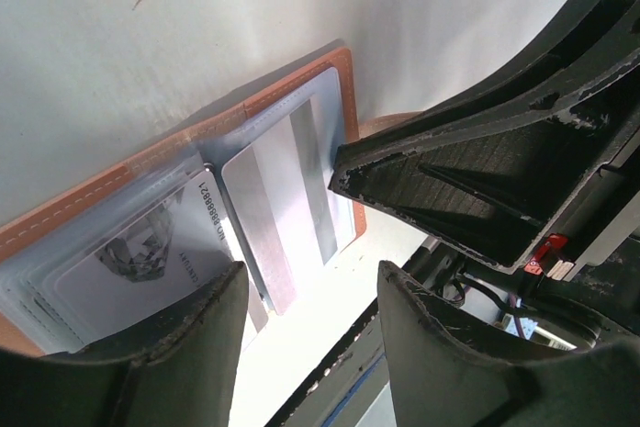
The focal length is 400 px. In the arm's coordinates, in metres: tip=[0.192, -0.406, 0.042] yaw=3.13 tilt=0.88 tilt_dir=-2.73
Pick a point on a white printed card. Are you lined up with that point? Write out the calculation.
White printed card: at (140, 262)
Where the gripper would land, going straight down: (272, 246)
Error right in the picture ≈ -0.053 m
Error up in the picture ≈ 0.023 m (measured in the arm's xy plane; from this camera angle, the point appears below the landing spot)
Picture right, in the arm's axes = (cos(yaw), sin(yaw)) = (cos(3.13), sin(3.13)) = (-1.000, 0.012)
Picture up, in the arm's axes = (-sin(yaw), cos(yaw)) = (-0.012, -1.000)
Move = error right · picture right + error up · picture up = -0.053 · (-1.000, 0.012) + 0.023 · (-0.012, -1.000) = (0.053, -0.024) m
Target = tip + move = (0.192, -0.406) + (0.053, -0.024) = (0.245, -0.430) m
Distance to move = √(0.053² + (-0.024)²) = 0.058 m
Lined up (within 0.02 m)? 0.058 ≥ 0.02, so no
